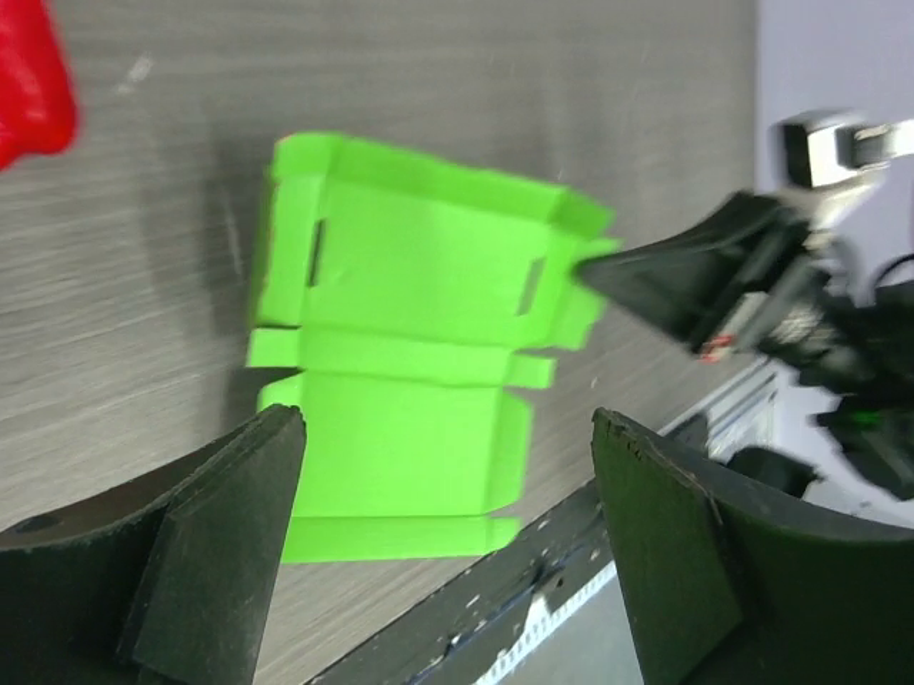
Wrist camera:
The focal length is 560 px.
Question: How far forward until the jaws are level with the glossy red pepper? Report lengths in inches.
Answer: 4.8

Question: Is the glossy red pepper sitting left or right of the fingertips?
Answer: left

